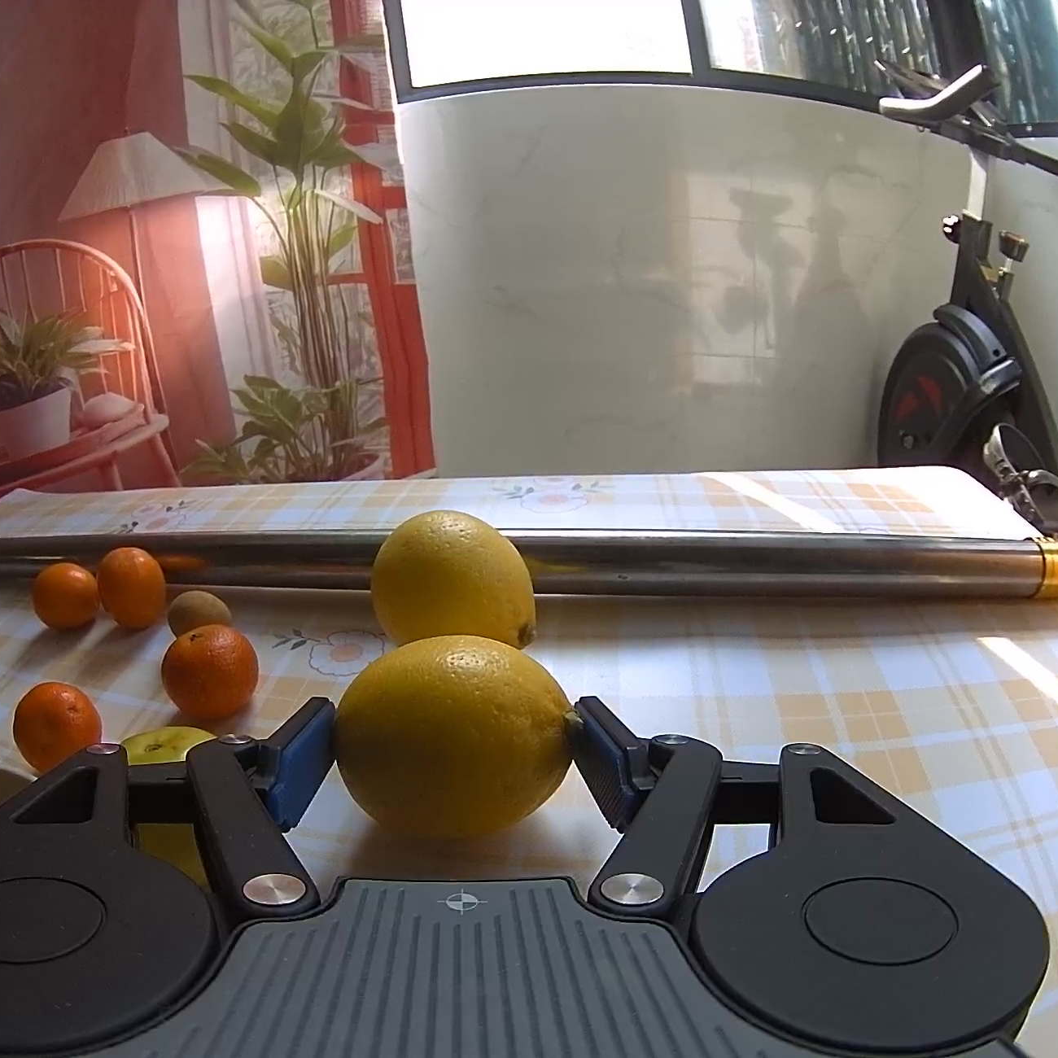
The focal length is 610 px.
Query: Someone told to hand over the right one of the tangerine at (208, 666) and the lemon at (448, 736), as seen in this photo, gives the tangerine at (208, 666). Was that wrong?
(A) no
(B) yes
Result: (B)
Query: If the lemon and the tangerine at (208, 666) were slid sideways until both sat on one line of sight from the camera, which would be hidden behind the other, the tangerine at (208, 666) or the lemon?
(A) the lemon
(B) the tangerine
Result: (B)
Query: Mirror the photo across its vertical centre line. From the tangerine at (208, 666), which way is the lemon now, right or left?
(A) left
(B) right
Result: (A)
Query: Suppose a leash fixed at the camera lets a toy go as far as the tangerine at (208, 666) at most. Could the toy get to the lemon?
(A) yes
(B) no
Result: (A)
